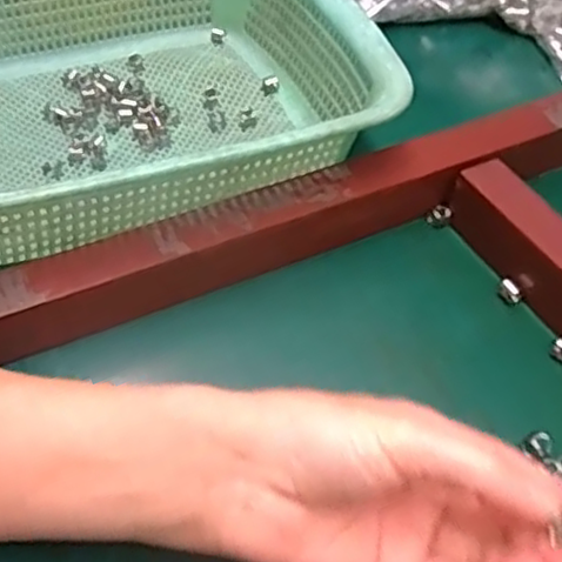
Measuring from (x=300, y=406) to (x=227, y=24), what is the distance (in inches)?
13.39

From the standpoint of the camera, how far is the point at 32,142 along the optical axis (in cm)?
44.6

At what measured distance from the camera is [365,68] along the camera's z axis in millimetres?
419

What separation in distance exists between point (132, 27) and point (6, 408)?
1.056 feet

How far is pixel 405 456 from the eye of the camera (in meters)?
0.264

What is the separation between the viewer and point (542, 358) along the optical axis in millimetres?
407

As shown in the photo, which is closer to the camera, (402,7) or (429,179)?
(429,179)

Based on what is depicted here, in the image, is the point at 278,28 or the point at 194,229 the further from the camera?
the point at 278,28

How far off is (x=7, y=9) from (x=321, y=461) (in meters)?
0.354

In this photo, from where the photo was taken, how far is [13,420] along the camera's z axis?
0.895 ft

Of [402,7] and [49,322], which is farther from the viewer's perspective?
[402,7]

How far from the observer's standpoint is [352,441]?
0.266 metres

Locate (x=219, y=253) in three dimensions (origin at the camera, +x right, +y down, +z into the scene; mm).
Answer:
(-31, -14, 376)

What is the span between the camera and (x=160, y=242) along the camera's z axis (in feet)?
1.198

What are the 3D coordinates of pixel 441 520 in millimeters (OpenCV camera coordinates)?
(53, 81, 296)

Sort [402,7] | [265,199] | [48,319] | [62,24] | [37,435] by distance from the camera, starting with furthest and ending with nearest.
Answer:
[402,7]
[62,24]
[265,199]
[48,319]
[37,435]

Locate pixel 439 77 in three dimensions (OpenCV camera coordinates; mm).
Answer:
(119, -156, 587)

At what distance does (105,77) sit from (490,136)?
24.2cm

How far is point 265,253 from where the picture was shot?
0.399 metres

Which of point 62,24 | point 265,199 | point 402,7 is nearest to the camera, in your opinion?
point 265,199

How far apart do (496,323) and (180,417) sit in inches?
8.10

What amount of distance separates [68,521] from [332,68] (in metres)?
0.294

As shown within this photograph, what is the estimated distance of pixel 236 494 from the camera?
0.864 ft
